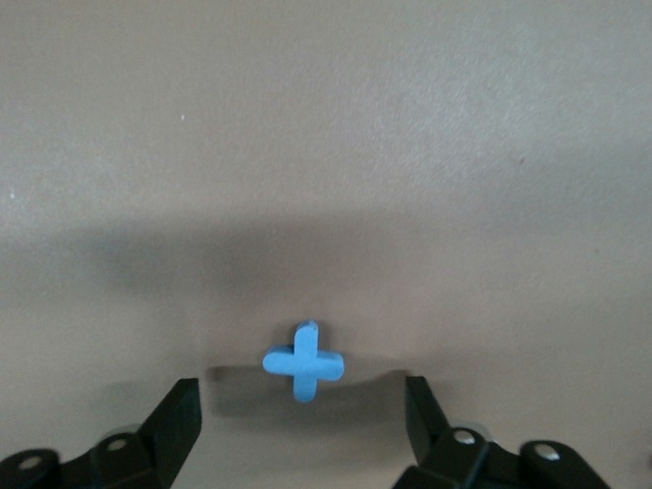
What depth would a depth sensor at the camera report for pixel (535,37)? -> 13.5 centimetres
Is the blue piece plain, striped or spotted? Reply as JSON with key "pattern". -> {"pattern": "plain"}
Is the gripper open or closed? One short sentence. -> The gripper is open.
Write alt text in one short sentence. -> A small blue cross-shaped piece lies on a plain pale surface near two black gripper fingers.
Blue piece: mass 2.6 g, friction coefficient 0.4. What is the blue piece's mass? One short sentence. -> The blue piece's mass is 2.6 g.
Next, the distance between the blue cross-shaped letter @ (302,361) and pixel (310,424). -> 3.2 centimetres
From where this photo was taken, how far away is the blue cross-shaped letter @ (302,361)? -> 14.5 centimetres
